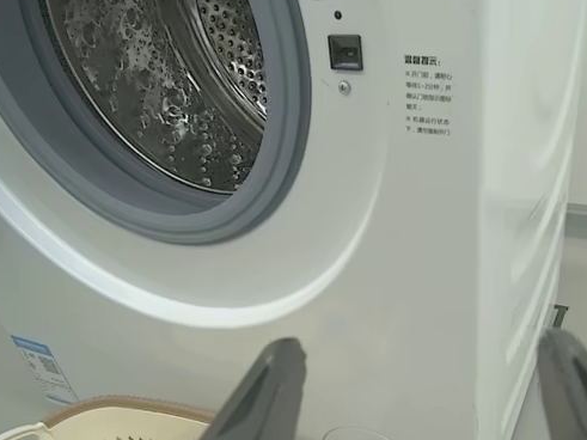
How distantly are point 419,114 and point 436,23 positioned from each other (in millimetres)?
53

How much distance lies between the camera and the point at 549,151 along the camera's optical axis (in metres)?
0.551

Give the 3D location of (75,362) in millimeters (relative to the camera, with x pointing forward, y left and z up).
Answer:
(731, 244, -165)

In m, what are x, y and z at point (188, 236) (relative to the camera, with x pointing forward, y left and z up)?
(0.549, 0.089, -0.015)

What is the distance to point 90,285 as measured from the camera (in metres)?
0.630

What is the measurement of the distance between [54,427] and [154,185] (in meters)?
0.255

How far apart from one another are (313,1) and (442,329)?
0.237 metres

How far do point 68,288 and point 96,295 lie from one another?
3.7cm

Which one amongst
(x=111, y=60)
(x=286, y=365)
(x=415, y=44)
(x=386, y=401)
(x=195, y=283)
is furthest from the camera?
(x=111, y=60)

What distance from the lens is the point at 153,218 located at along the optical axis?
564 mm

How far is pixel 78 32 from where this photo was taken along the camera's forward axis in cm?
63.0

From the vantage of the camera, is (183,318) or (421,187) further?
(183,318)

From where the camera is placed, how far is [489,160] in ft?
1.165

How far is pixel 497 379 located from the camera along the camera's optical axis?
48.8cm

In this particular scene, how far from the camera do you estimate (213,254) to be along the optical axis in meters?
0.548

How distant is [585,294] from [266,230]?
1.999 feet

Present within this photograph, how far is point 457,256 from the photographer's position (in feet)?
1.277

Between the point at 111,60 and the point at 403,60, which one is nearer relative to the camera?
the point at 403,60

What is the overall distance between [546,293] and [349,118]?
441 millimetres

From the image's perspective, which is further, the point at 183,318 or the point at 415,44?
the point at 183,318

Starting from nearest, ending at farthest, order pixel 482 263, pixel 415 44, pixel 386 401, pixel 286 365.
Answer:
pixel 286 365 → pixel 415 44 → pixel 482 263 → pixel 386 401

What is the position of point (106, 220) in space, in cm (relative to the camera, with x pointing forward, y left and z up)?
(60.2, 16.9, -0.3)

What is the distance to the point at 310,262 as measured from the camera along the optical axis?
48.5 centimetres
